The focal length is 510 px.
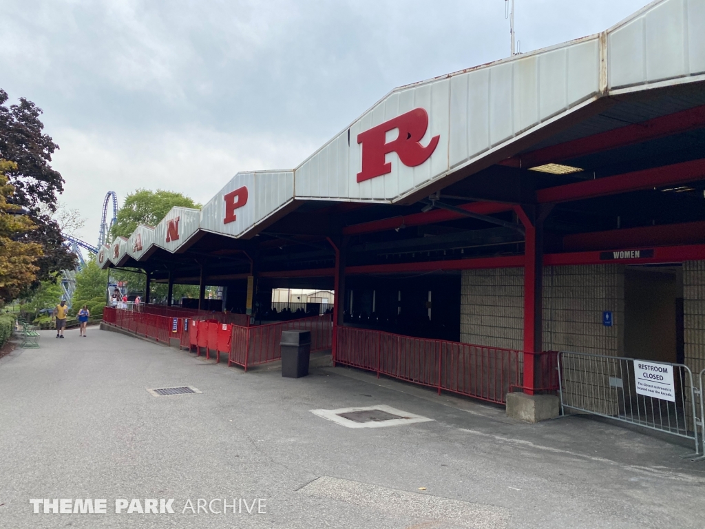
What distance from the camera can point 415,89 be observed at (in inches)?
286

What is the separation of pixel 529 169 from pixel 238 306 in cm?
3330

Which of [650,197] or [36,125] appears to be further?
[36,125]

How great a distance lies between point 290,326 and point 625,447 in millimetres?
9089

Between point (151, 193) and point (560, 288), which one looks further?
point (151, 193)

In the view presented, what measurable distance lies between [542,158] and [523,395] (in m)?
4.00

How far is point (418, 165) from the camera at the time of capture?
23.3ft

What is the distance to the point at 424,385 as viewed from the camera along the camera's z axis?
441 inches

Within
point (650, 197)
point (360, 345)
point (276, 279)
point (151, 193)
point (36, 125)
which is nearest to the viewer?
point (650, 197)

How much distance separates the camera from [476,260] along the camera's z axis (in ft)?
34.7

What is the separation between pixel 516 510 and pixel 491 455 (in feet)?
5.97

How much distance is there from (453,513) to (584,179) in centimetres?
640

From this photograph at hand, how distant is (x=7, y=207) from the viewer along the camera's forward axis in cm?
1426

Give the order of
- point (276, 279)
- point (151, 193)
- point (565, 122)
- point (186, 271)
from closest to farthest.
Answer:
1. point (565, 122)
2. point (276, 279)
3. point (186, 271)
4. point (151, 193)

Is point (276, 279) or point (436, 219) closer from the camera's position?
point (436, 219)

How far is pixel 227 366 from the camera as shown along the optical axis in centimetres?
1427

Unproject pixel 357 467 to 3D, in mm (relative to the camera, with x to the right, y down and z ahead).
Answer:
(60, 2359, 5969)

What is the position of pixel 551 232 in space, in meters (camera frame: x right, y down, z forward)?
(3.76, -0.61, 9.71)

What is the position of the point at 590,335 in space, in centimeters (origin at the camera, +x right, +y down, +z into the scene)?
(416, 125, 897)

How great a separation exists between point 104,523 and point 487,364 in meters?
7.41

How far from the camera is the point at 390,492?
5176 millimetres

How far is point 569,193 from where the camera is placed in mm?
8055

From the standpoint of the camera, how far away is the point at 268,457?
630 centimetres
